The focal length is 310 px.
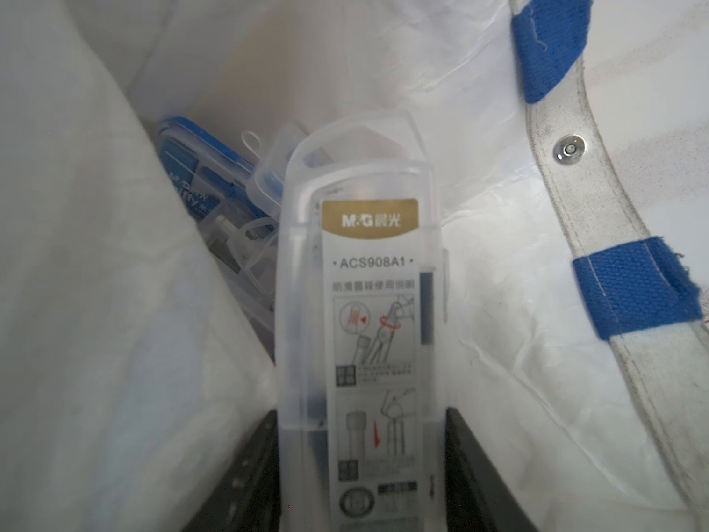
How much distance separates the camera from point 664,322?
11.3cm

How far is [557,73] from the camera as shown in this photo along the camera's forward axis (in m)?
0.116

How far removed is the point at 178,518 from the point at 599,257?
6.13 inches

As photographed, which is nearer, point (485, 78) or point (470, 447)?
point (470, 447)

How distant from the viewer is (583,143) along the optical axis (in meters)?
0.121

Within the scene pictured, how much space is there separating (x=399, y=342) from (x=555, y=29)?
0.120 metres

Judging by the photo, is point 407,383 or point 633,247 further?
point 633,247

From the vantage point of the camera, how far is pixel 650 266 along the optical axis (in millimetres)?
117

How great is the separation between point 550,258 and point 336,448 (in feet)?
0.361

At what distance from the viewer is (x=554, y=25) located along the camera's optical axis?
0.111m

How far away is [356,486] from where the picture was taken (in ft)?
0.260

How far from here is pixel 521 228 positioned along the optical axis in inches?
5.29

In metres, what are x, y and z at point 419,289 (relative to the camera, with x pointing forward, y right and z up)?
(0.079, 0.016, -0.005)

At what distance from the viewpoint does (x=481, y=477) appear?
0.071m

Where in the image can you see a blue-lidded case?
[198, 174]

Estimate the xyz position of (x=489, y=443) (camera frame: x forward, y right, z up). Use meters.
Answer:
(0.140, 0.059, -0.072)
